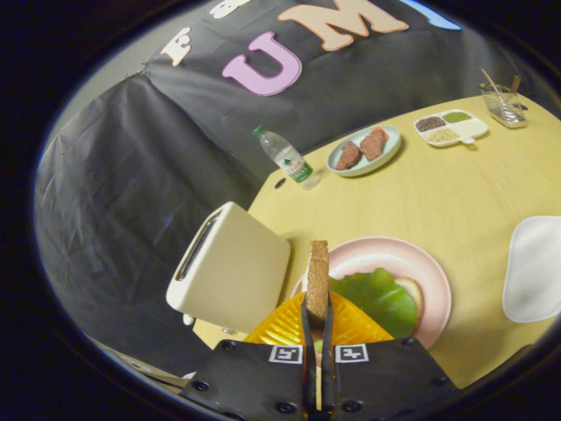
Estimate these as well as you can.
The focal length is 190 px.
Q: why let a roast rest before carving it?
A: so it keeps its juices
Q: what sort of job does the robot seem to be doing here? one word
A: cooking
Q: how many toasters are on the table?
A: just one
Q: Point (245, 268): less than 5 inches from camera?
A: No
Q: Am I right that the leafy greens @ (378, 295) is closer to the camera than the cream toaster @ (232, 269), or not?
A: Yes
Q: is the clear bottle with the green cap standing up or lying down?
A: standing up
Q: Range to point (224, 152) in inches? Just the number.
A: 38.0
